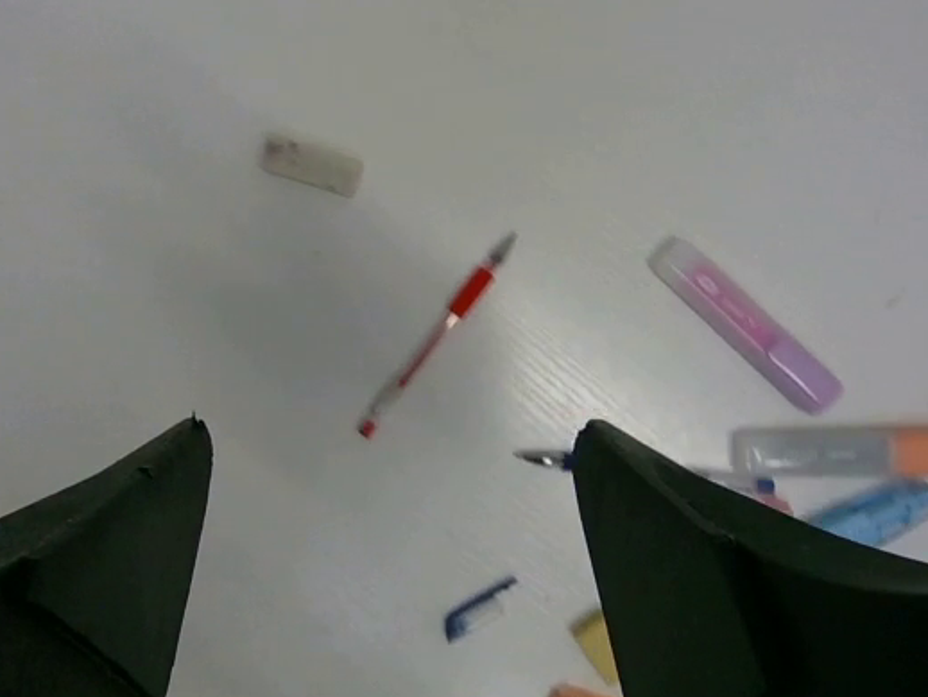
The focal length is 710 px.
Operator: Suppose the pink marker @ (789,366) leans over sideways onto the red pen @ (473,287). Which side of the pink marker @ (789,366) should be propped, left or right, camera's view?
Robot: left
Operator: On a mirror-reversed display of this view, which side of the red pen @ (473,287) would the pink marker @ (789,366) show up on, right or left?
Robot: left
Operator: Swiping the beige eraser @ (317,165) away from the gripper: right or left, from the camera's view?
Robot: left
